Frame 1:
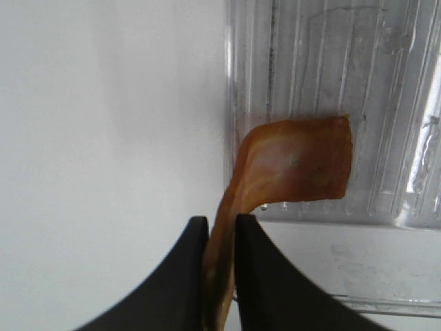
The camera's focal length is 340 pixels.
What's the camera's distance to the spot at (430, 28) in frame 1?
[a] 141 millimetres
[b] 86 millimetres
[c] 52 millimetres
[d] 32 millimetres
a

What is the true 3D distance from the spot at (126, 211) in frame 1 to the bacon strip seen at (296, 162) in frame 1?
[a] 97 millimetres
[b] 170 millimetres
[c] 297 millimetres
a

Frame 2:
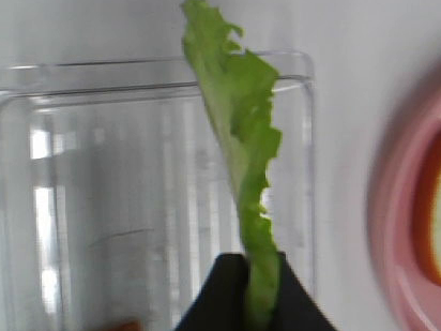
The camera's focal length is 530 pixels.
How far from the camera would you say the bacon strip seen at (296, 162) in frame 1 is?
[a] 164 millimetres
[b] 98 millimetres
a

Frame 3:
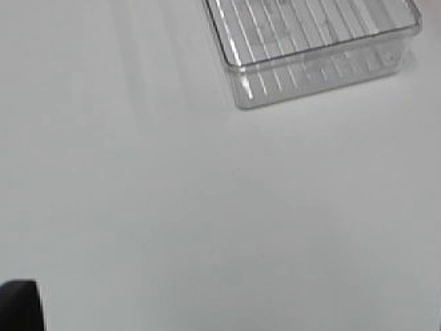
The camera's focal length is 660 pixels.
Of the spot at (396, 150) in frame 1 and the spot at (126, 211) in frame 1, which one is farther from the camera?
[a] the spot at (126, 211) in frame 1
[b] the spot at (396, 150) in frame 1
a

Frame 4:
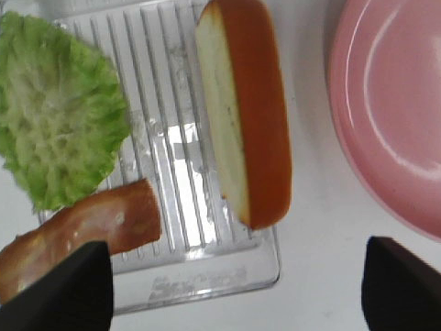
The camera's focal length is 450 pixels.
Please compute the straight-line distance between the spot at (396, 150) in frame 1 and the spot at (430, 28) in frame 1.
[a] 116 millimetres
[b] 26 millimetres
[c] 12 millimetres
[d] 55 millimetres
d

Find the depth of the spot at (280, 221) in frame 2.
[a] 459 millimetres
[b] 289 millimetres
b

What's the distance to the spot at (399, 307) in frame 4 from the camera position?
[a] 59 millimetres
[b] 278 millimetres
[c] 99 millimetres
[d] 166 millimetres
c

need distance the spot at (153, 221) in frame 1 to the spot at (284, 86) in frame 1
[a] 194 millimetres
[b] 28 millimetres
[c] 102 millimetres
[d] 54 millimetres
c

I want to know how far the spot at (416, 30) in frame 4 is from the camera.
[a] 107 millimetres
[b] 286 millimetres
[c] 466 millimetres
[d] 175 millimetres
b

